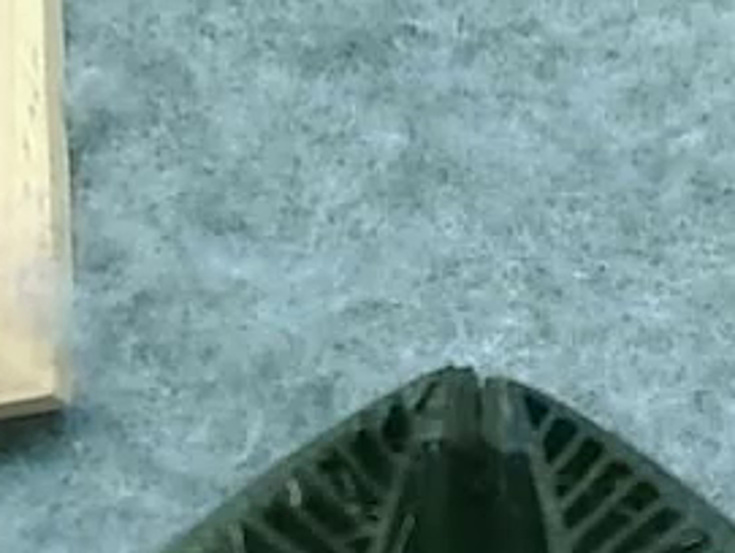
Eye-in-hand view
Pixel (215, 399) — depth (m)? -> 0.162 m
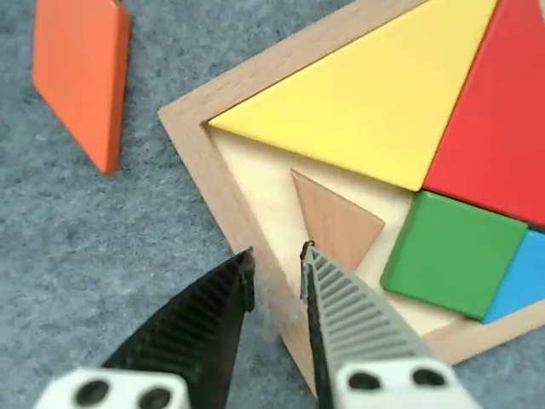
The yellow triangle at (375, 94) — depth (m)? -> 0.114 m
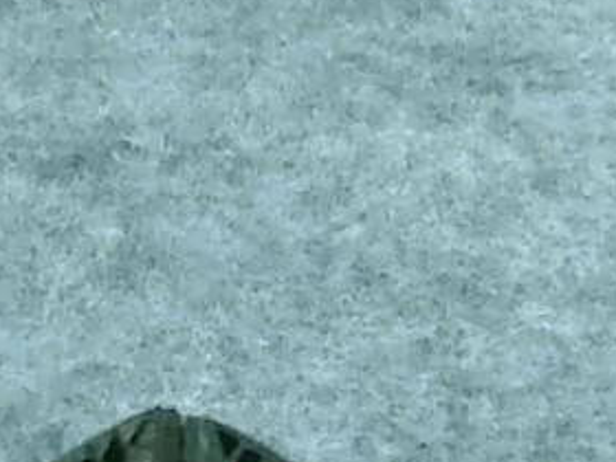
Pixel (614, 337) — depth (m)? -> 0.172 m
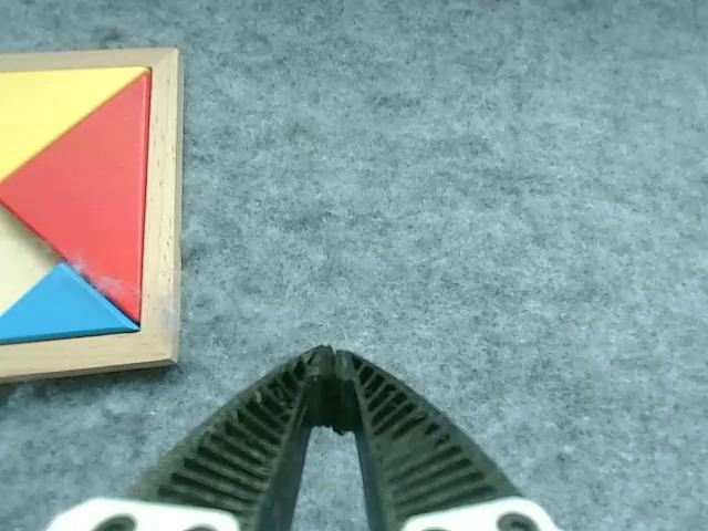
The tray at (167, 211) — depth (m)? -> 0.165 m
